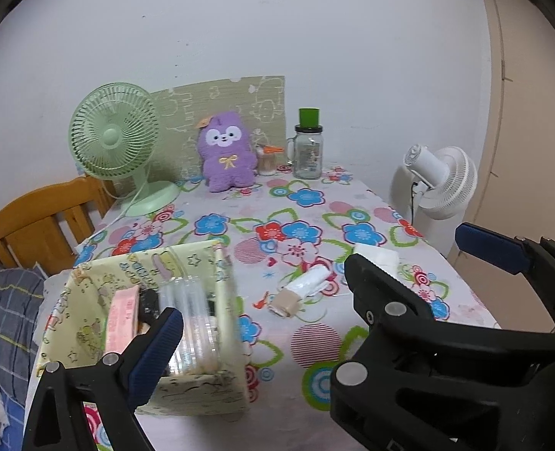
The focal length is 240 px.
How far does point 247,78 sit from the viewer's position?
0.58 m

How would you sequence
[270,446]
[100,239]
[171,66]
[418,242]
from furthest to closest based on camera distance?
[171,66]
[100,239]
[418,242]
[270,446]

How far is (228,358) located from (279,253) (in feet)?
0.82

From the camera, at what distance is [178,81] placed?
535 mm

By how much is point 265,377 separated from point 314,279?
0.14 metres

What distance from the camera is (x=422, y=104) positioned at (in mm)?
721

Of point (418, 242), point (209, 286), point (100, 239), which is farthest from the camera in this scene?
point (100, 239)

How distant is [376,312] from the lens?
0.07 m

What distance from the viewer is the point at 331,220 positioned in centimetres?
46.0

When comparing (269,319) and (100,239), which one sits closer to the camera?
(269,319)

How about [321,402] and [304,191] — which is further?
[304,191]

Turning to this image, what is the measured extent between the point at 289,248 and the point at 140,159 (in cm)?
37.7

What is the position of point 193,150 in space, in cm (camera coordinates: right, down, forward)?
(-25.1, -23.0, 65.9)

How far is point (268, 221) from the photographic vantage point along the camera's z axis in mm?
463

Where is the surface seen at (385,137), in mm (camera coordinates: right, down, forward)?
(403, -334, 775)

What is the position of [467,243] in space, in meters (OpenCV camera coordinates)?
(0.125, 0.009, 0.117)

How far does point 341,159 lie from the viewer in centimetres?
78.9

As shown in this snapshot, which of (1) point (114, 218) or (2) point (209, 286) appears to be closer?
(2) point (209, 286)

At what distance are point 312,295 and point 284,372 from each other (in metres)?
0.11

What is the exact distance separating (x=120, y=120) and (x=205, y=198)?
285 millimetres

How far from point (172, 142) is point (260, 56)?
0.37 m

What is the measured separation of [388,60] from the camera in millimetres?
611

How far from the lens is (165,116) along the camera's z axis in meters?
0.58
